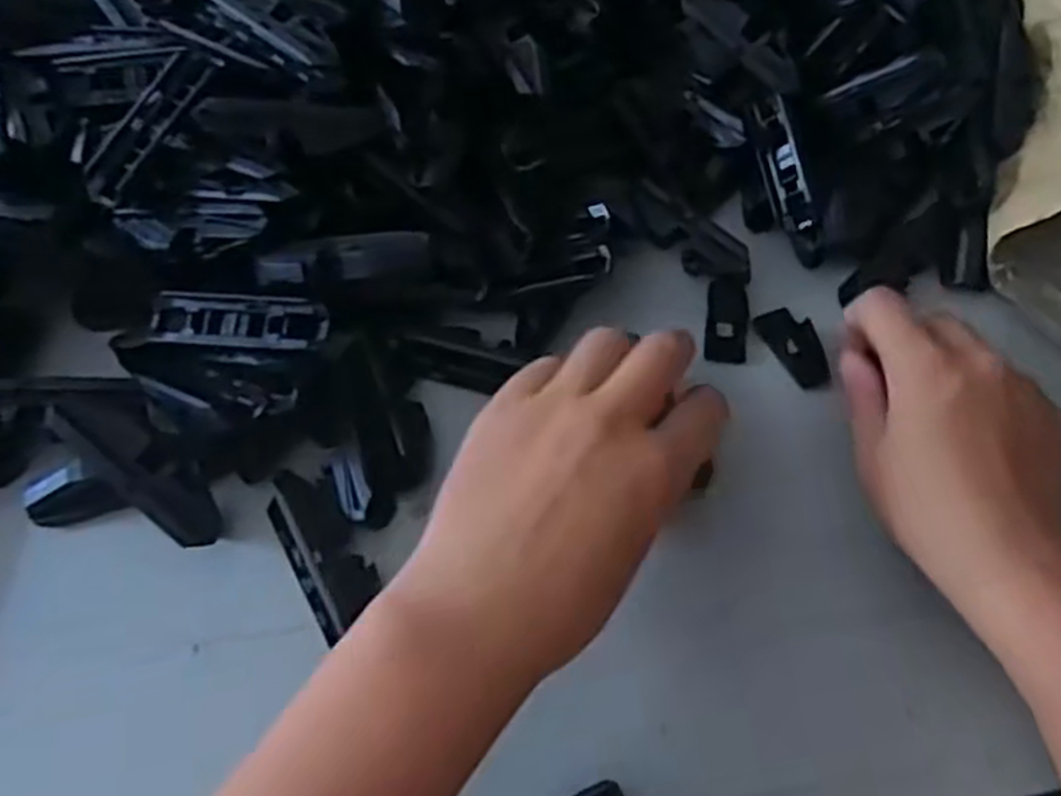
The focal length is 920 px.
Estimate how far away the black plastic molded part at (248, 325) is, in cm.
36.0
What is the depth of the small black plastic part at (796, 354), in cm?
40.7
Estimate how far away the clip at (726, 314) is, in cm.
41.4
